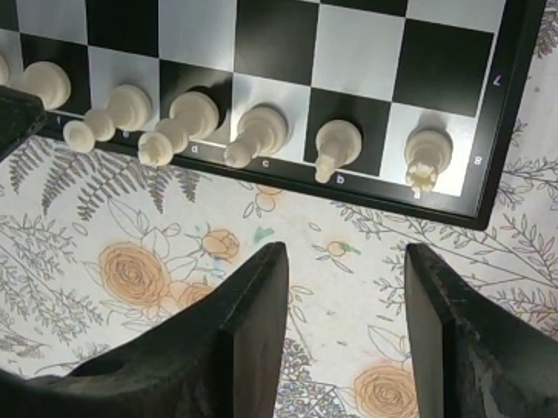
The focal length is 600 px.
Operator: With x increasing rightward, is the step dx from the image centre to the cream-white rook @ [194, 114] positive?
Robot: No.
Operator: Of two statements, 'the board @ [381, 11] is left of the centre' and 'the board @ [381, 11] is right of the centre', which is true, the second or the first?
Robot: The second.
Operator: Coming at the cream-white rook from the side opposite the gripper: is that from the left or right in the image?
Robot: Left.
